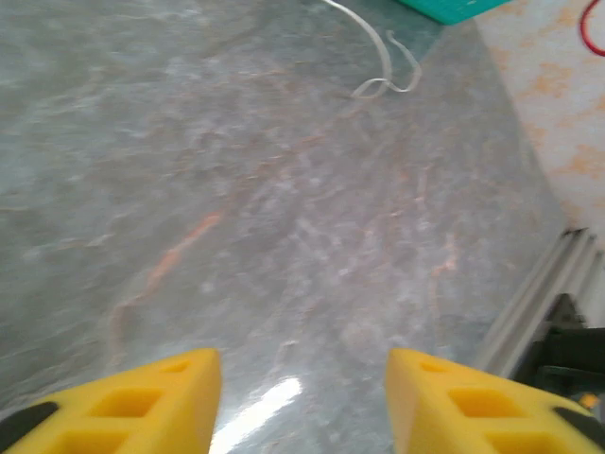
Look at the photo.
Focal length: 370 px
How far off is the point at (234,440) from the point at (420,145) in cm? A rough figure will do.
30 centimetres
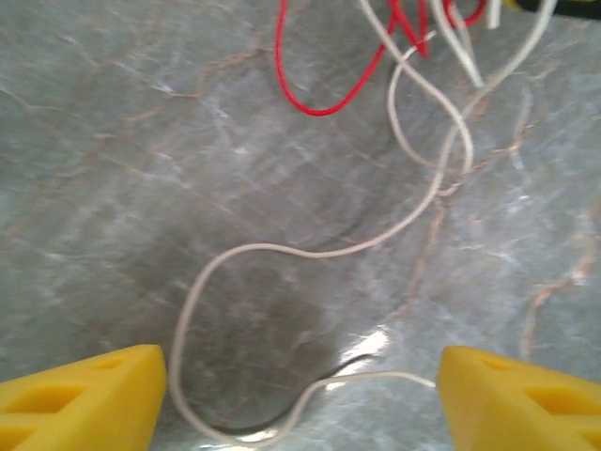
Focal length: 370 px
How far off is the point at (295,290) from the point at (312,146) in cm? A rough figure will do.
5 centimetres
